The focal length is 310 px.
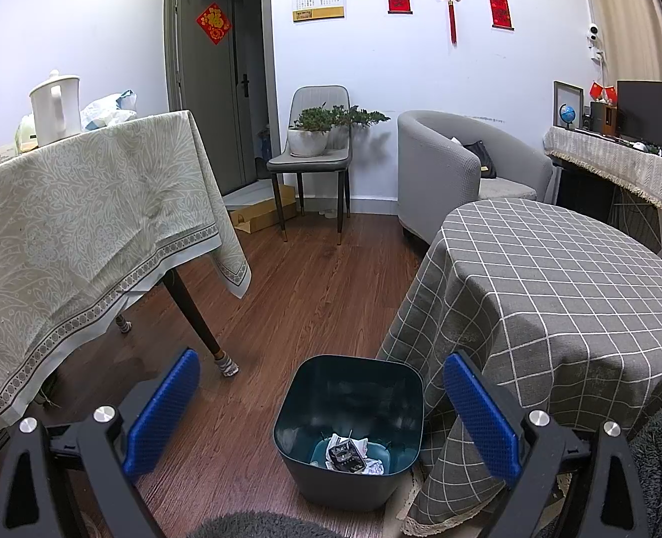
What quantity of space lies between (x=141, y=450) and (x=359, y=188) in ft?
6.42

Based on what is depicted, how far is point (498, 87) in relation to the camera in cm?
139.2

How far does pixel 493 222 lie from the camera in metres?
0.46

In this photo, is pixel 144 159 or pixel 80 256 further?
pixel 144 159

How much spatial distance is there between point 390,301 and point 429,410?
2.419ft

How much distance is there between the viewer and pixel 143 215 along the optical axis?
0.44m

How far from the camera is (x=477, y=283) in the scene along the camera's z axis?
12.15 inches

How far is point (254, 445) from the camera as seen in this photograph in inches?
25.57

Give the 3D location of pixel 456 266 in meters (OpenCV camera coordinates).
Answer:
(0.150, -0.003, 0.347)

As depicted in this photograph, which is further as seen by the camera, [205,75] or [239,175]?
[239,175]

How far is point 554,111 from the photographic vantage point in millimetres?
1344

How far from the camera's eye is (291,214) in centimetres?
193.6

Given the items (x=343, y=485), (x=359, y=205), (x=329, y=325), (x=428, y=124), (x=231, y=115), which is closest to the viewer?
(x=343, y=485)

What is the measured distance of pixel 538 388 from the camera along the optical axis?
0.764 ft

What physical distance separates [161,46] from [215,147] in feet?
3.38

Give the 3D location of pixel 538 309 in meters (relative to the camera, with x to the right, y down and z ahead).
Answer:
(0.211, 0.042, 0.258)

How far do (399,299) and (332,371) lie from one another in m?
0.66

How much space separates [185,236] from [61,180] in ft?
0.91

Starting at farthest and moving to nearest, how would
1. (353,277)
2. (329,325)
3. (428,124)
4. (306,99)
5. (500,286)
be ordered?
(306,99) > (428,124) > (353,277) > (329,325) > (500,286)

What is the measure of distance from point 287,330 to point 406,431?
1.926 ft

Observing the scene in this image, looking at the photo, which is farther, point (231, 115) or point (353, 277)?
point (231, 115)

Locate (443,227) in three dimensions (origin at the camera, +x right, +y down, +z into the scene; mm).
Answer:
(171, -63, 444)

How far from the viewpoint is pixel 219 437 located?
0.66m
